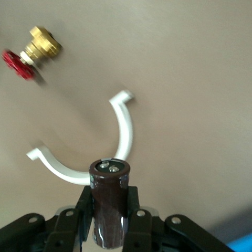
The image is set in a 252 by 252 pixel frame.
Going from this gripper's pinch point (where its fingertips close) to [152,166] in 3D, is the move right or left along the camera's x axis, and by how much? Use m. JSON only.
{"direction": "right", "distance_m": 0.052}

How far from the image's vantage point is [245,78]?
252mm

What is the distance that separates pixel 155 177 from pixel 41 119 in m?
0.209

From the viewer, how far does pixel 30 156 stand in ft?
1.073

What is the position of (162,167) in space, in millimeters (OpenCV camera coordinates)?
(53, 61, 302)

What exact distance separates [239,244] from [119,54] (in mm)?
299

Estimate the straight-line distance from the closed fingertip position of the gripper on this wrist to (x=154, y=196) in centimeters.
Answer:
16.7

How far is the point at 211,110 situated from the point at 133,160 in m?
0.132

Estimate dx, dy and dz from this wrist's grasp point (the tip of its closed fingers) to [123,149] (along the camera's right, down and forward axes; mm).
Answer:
(9, -31, 122)

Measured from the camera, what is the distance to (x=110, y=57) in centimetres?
29.0

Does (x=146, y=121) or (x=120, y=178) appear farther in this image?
(x=146, y=121)

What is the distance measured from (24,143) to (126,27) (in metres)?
0.258

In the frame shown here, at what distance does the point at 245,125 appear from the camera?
0.859ft

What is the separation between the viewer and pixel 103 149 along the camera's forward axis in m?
0.320

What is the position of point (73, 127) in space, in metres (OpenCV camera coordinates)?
(-0.084, 0.003, 0.327)

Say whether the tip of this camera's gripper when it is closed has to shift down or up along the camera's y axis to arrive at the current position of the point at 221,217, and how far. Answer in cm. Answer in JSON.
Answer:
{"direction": "down", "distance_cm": 6.8}

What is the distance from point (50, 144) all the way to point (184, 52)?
0.255 meters

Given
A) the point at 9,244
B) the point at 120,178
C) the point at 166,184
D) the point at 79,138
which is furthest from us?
the point at 79,138

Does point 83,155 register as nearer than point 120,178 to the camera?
No

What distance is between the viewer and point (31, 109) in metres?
0.342

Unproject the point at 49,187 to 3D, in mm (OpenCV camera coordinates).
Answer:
(-138, 112, 363)

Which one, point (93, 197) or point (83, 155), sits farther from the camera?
point (83, 155)

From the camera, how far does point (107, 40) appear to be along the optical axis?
0.941 feet

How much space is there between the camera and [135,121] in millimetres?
299

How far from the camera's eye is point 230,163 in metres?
0.276

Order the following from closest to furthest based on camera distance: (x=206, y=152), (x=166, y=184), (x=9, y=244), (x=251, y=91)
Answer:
(x=9, y=244) → (x=251, y=91) → (x=206, y=152) → (x=166, y=184)

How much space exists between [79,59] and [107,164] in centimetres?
20.3
